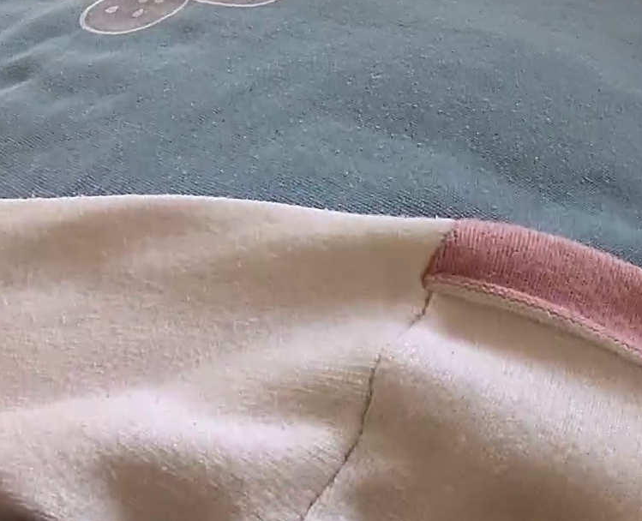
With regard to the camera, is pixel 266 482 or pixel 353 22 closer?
pixel 266 482

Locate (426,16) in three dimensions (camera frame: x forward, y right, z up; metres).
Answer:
(0.328, 0.057, 0.134)

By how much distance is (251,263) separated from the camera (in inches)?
7.48

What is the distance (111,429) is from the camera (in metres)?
0.14

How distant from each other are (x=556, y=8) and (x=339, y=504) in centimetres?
32.6

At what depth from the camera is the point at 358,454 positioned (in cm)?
15.1

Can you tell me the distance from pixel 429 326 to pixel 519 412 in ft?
0.12

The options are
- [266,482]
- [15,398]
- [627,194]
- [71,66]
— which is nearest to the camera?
[266,482]

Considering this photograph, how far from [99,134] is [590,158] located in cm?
20.2

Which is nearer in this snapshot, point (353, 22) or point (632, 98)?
point (632, 98)

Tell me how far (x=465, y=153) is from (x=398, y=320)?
3.86 inches

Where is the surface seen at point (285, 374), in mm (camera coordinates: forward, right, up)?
(164, -9, -30)

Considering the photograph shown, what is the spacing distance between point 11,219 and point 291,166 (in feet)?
0.34

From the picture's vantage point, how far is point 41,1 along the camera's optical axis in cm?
38.1

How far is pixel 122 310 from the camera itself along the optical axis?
0.602 feet

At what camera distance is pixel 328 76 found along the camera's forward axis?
0.28 m

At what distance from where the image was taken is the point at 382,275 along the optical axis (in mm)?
187

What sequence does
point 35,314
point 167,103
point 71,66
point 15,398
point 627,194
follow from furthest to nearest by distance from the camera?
point 71,66, point 167,103, point 627,194, point 35,314, point 15,398

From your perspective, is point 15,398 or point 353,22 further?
point 353,22

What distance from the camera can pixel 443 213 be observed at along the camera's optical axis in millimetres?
218

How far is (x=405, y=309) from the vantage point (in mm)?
181

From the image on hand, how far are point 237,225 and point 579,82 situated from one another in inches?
7.45

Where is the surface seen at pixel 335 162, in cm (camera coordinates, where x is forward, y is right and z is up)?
(23.8, 0.5, 3.7)
